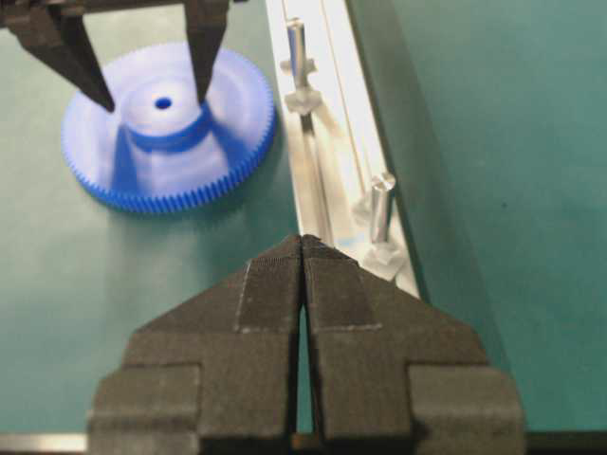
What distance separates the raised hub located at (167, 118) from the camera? 394mm.
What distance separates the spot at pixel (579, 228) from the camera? 363mm.
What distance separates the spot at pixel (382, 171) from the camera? 369mm.
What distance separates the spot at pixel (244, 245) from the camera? 375mm.
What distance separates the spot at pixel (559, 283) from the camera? 346mm.
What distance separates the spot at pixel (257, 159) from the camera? 400mm.
